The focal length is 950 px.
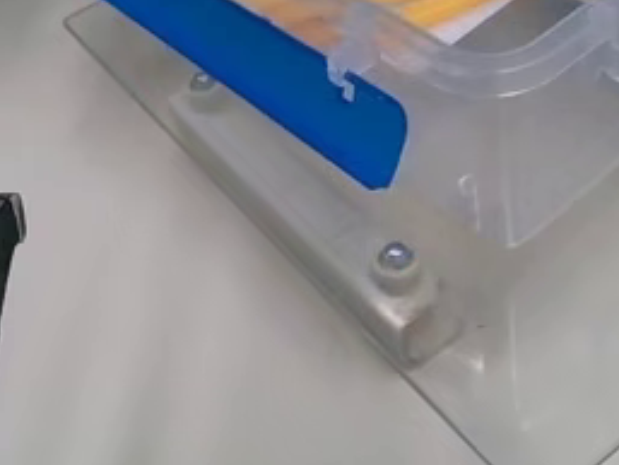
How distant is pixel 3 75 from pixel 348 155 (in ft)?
0.70

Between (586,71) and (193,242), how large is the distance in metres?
0.14

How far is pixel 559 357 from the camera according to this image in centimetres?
25.0

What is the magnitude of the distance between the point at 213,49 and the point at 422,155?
0.06 metres

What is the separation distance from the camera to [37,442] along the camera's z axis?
0.26 meters

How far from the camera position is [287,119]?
227mm

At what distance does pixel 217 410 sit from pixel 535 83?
0.13 m

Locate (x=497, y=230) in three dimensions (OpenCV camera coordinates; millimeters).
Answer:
(47, -1, 238)

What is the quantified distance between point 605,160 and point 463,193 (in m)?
0.04

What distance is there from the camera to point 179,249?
11.82 inches

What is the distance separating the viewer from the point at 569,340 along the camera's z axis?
252 millimetres

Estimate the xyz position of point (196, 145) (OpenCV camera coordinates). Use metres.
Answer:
(-0.038, -0.029, 0.314)

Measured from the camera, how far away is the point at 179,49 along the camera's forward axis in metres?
0.25

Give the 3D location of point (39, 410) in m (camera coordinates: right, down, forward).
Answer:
(-0.075, 0.049, 0.269)

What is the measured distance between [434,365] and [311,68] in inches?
3.40

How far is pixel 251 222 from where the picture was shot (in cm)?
30.2

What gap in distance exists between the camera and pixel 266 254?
0.959 ft

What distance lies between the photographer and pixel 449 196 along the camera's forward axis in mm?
240
